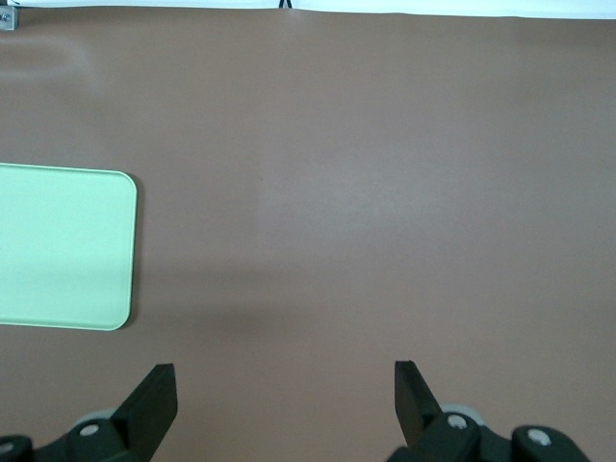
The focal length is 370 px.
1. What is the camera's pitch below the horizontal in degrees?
89 degrees
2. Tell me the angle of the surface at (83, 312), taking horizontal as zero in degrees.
1 degree
